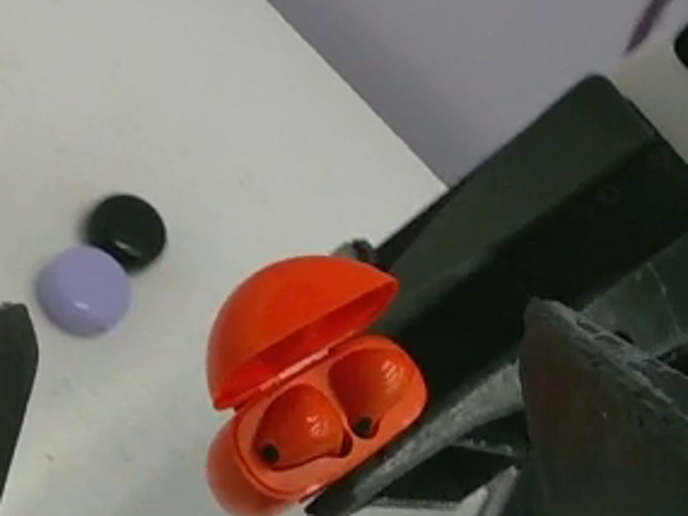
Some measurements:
Query: Distance from camera to the spot at (423, 10): does it exceed 40 centimeters?
Result: Yes
Query: Of the spot at (155, 10) and the spot at (199, 247), which sits deeper in the scene? Answer in a sentence.
Result: The more distant is the spot at (155, 10).
Query: Calculate the distance from the spot at (375, 411) to the spot at (196, 331). (in centimetres) Tell me briefly.
Result: About 37.8 centimeters, straight-line.
Query: Measure the straight-line distance from the spot at (341, 27) to the spot at (423, 10). (in centimetres) Tell me briefly.
Result: Looks like 7.4 centimeters.
Query: Camera-to-spot at (375, 411) range, in centimetres? Answer in a sentence.
Result: I'd say 18.9 centimeters.
Query: depth from camera for the spot at (196, 331)
(in centimetres) Tell me briefly.
Result: Close to 55.6 centimeters.
Query: How far is the spot at (341, 27) beyond the spot at (520, 141) as seen from the camera, in centimetres? Tell me briefly.
Result: 56.4 centimeters more distance.
